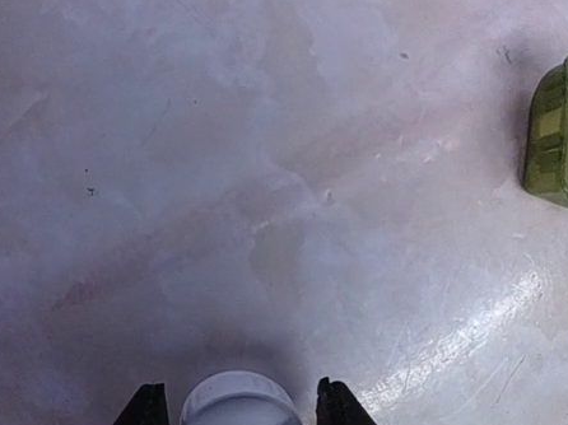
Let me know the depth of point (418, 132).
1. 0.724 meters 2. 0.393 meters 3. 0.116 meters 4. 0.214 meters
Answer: 3
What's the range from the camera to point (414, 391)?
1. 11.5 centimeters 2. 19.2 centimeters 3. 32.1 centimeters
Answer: 1
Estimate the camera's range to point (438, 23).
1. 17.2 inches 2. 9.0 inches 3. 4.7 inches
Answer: 3
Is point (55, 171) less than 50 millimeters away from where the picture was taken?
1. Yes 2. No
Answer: 2
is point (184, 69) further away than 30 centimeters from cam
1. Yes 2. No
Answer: 2
